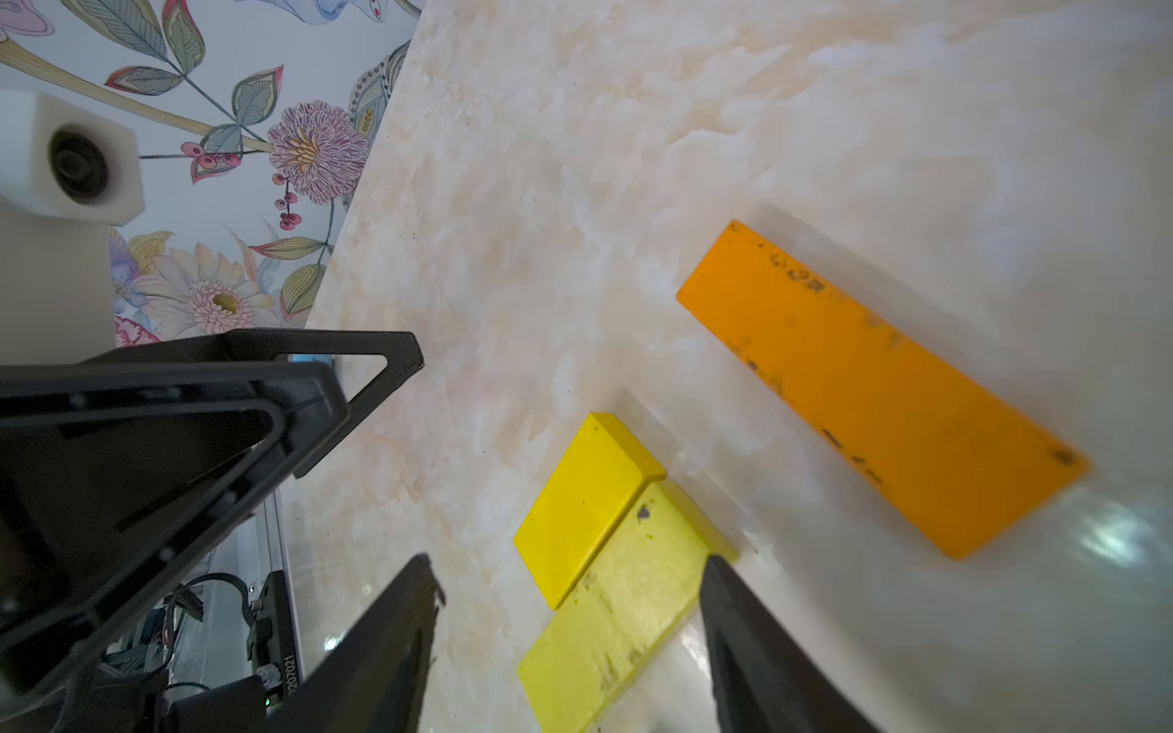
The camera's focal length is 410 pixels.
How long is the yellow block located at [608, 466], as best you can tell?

0.061 m

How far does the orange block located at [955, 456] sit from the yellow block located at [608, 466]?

0.086 m

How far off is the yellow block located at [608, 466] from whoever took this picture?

0.137 m

